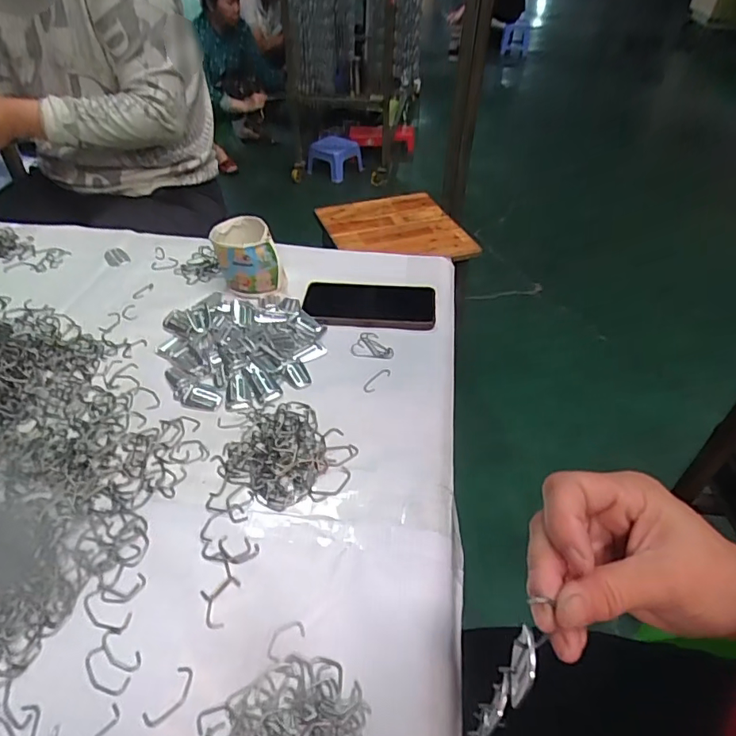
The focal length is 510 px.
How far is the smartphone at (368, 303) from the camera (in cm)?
65.2
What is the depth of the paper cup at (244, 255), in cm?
67.6
